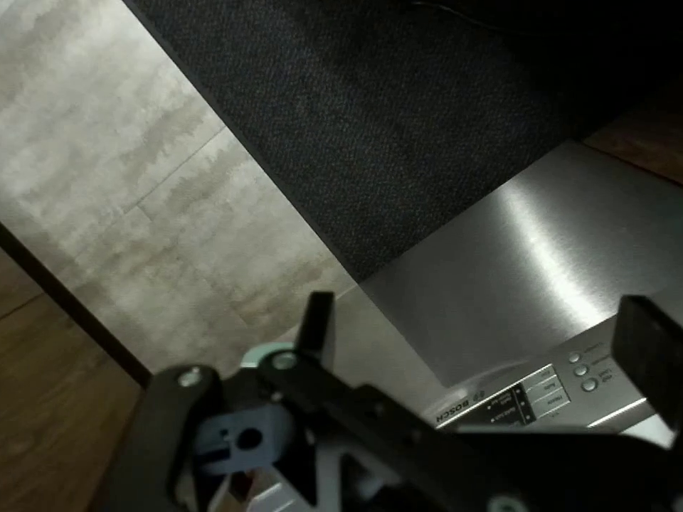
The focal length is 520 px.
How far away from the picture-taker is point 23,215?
4.256 feet

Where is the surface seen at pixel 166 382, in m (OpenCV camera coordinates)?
(-0.035, 0.026, 0.107)

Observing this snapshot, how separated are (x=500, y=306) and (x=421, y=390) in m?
0.138

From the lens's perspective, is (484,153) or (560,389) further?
(484,153)

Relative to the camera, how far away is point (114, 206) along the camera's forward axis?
1.252 m

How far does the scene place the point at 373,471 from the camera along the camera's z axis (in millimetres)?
83

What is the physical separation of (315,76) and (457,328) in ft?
2.228

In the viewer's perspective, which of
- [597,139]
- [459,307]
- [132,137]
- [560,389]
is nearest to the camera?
[560,389]

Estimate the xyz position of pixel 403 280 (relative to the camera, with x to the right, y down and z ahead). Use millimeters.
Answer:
(115, 45, 953)

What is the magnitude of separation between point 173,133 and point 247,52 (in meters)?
0.247

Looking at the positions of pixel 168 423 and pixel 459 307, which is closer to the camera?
pixel 168 423

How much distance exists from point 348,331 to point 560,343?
495 mm

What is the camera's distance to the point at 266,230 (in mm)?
1212

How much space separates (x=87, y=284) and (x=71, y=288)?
4.8 centimetres

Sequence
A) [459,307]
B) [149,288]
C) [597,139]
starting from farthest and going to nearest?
[149,288], [597,139], [459,307]

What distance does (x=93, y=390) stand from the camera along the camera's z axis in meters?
1.146

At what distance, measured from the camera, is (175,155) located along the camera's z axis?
3.917ft

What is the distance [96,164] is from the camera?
1.230 meters

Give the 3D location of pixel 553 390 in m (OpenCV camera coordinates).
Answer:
(0.167, 0.106, 0.401)

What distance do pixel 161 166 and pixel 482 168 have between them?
0.711m

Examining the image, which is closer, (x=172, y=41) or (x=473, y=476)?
(x=473, y=476)

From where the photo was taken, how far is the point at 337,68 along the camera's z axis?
3.547 ft

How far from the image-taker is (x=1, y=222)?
51.81 inches
